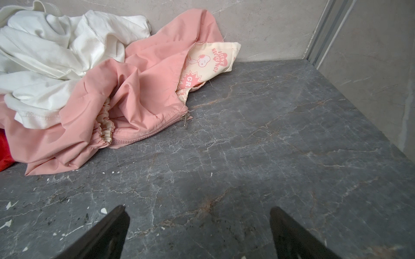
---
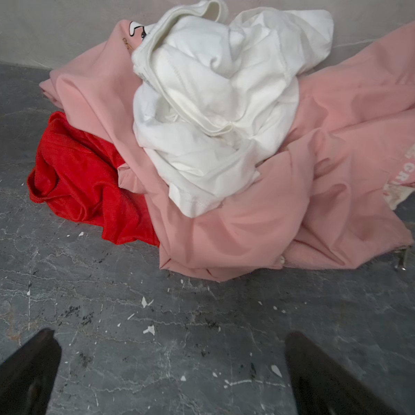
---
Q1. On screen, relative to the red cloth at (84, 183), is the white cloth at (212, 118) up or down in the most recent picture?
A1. up

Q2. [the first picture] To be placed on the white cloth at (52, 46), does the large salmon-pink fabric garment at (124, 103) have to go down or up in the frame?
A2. up

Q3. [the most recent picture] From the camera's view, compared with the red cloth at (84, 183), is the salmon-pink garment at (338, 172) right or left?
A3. right

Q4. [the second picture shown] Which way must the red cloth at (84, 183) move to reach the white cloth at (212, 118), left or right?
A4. right

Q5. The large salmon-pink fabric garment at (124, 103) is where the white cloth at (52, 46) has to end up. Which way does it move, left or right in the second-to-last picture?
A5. right

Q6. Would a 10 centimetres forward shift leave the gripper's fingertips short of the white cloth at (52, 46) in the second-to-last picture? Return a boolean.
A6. True

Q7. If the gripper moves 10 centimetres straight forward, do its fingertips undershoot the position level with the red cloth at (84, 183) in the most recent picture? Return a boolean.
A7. True

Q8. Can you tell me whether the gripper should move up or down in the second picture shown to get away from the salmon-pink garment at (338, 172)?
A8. down

